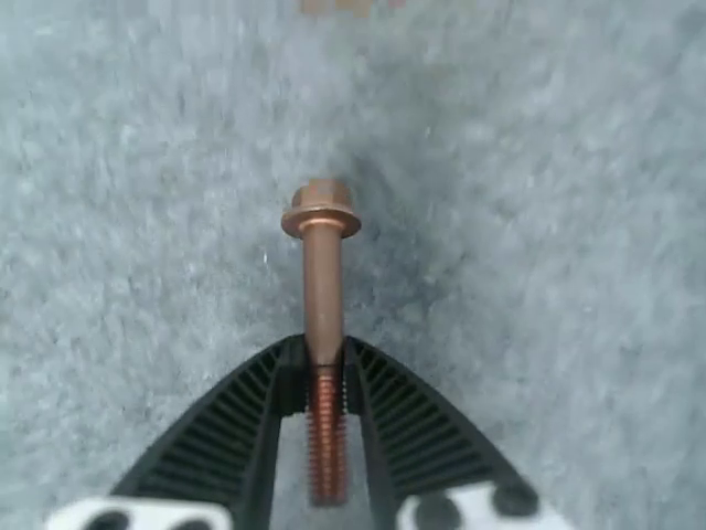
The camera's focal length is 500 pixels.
**Question:** From this vantage point, how far off is the copper-coloured bolt at 322,283?
**Answer:** 11.9cm.

**Question:** What's the camera depth reading for the point at 19,251?
**Answer:** 17.5cm.

**Question:** How far from the camera would you say the point at 245,345 is?
**Answer:** 18.1cm.

